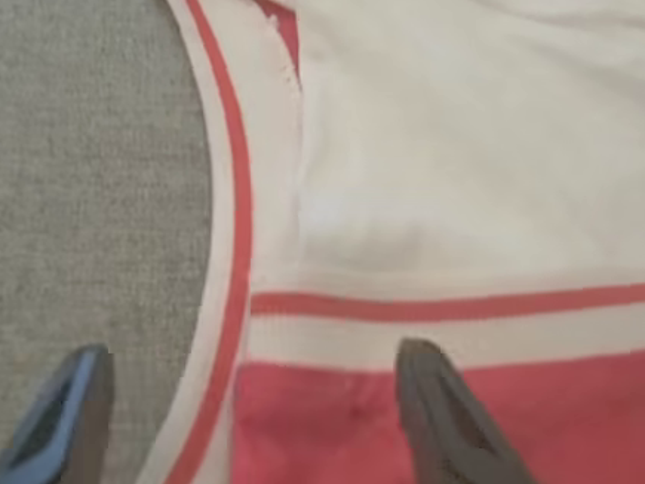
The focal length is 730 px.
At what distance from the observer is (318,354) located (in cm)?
12.2

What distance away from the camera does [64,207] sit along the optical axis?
133 millimetres

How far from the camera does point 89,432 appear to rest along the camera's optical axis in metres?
0.086

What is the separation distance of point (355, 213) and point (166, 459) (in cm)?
5.6

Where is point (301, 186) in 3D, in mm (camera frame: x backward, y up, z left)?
(-142, 11, 4)

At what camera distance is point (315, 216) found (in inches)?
5.27

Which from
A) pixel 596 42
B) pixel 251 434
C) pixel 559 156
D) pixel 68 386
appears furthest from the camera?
pixel 596 42

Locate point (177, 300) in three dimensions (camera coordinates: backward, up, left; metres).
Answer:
(-0.128, -0.010, 0.026)

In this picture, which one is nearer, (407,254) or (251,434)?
(251,434)

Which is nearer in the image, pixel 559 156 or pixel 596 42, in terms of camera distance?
pixel 559 156

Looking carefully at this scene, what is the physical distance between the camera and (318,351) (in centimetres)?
12.2

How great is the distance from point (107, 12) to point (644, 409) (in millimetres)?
140

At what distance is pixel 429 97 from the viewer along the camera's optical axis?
164 mm

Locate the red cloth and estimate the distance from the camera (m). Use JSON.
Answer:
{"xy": [635, 450], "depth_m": 0.127}

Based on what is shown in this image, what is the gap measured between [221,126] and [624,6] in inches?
4.15

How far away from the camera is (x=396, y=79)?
0.165 meters

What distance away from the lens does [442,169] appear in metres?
0.151

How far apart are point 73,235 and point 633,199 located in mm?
114
